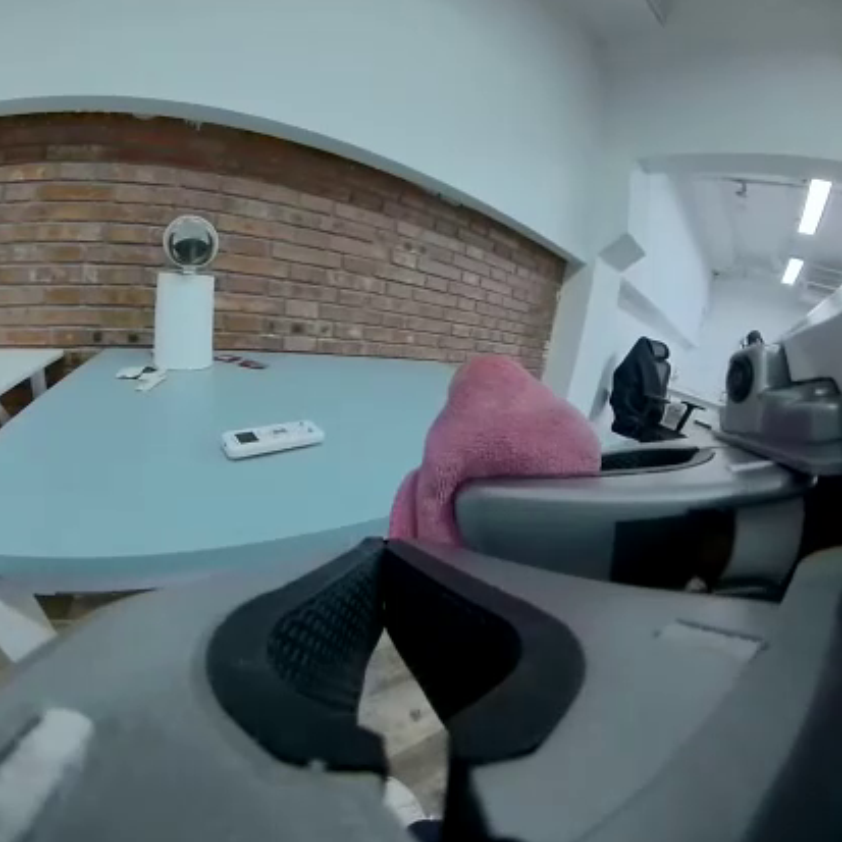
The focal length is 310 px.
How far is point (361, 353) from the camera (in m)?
1.12
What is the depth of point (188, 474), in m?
0.29
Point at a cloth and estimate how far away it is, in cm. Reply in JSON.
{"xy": [490, 453], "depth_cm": 10.4}
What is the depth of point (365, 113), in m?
0.75
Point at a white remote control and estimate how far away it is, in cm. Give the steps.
Position in the image: (272, 441)
Edge pixels: (222, 447), (323, 431)
Size in pixels = √((323 − 222)² + (447 − 431)²) = 102 px
True size ≈ 13.1 cm
Depth = focal length × true size / size in pixels = 310 × 13.1 / 102 = 39.8 cm
